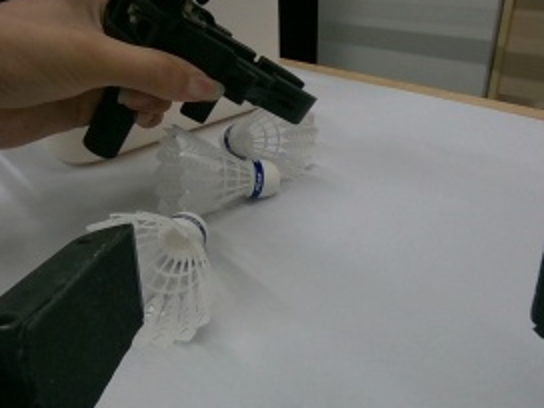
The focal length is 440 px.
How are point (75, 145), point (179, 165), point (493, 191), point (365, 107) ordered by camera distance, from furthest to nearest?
point (365, 107) > point (75, 145) > point (493, 191) > point (179, 165)

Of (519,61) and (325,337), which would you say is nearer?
(325,337)

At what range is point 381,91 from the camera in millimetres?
504

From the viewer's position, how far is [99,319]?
75 millimetres

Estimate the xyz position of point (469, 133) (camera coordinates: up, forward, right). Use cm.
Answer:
(6.4, 38.3, 17.8)

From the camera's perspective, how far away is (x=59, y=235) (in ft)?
0.923

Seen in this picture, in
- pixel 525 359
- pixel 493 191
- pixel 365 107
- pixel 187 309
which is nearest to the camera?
pixel 525 359

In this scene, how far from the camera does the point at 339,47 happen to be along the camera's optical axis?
1.745 metres

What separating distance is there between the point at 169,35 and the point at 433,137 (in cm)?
24.6

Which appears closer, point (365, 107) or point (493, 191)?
point (493, 191)

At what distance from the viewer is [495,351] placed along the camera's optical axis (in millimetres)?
176

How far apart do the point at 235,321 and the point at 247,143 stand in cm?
16.1

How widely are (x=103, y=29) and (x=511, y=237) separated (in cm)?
25.5

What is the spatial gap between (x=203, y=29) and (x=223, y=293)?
0.486ft

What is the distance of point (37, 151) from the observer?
0.410 metres

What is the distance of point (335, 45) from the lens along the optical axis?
1.757 meters

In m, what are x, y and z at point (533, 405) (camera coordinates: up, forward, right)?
(-0.075, 0.153, 0.097)

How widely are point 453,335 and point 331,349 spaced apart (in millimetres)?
54

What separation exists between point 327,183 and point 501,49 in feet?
4.355

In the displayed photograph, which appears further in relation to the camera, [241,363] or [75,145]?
[75,145]

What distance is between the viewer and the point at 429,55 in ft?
4.911

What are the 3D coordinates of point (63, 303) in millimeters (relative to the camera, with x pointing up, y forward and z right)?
(-14, 65, -30)

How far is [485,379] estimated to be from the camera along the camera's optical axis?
0.540ft
